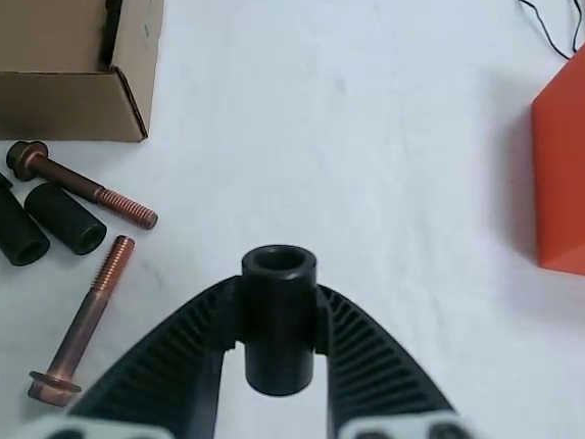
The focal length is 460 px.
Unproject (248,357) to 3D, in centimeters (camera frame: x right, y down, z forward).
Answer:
(-1.3, 4.0, 13.3)

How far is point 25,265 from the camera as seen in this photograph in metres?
0.208

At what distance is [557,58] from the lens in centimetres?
27.5

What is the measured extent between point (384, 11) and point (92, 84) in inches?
6.99

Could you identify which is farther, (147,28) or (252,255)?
(147,28)

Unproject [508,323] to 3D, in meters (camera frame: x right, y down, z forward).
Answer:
(0.100, 0.048, 0.213)

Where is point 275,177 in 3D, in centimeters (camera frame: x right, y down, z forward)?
(-0.9, -2.2, 23.4)

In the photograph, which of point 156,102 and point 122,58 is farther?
point 156,102

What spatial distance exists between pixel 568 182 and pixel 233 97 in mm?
169

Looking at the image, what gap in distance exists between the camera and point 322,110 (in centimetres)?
25.1

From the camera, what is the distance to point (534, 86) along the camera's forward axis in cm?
26.6

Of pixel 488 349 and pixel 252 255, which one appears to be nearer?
pixel 252 255

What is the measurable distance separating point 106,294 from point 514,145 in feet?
0.719

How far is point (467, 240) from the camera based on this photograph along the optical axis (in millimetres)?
228

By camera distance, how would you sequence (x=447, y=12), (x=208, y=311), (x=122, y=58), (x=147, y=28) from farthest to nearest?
(x=447, y=12)
(x=147, y=28)
(x=122, y=58)
(x=208, y=311)

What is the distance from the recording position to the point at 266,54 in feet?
0.861

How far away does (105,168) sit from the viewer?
0.229m

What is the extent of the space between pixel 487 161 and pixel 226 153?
0.453 ft

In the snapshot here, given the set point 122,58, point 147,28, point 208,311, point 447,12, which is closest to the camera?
point 208,311

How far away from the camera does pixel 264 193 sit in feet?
0.756

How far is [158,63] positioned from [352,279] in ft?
0.516

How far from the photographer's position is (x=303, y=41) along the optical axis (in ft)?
0.879

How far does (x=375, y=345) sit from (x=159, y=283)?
0.432ft
